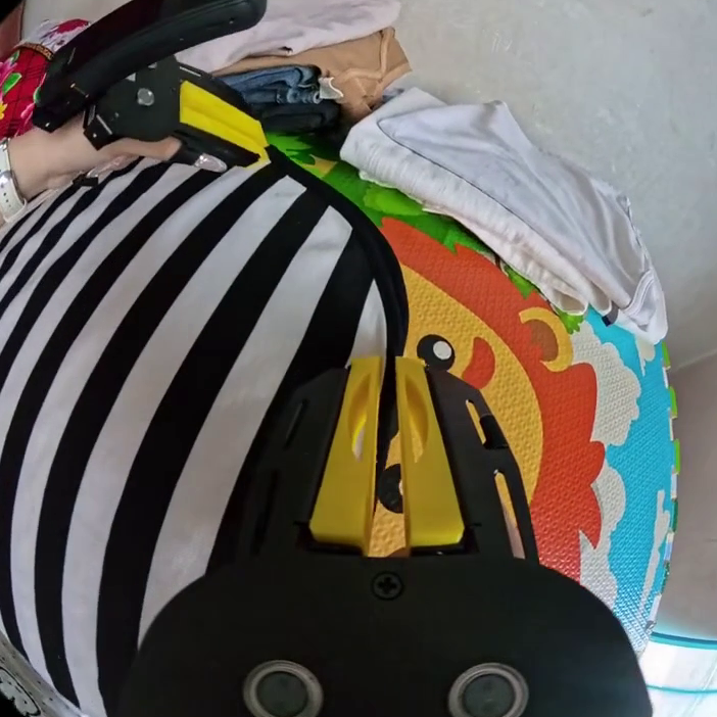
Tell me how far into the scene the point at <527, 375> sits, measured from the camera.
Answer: Its depth is about 9.2 inches.
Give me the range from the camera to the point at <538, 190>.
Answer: Estimated at 10.1 inches.
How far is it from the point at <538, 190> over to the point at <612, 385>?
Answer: Close to 9.5 inches.
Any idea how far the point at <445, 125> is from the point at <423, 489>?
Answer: approx 16.4 inches
